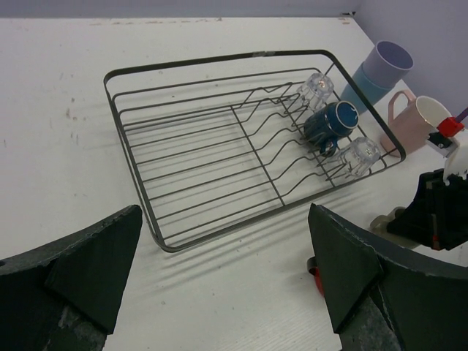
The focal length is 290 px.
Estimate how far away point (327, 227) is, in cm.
12.2
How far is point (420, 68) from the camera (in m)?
0.768
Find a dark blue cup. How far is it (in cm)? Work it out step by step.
Pixel: (332, 123)
Endpoints: (312, 144), (352, 104)
Size in the image = √((352 - 312)² + (144 - 104)²) = 57 px
Physical size ≈ 9.4 cm
Depth = focal length · physical size / size in the image = 290 · 9.4 / 57 = 47.8 cm
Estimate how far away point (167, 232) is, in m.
0.402
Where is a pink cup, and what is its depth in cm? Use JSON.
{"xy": [412, 127], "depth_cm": 54.0}
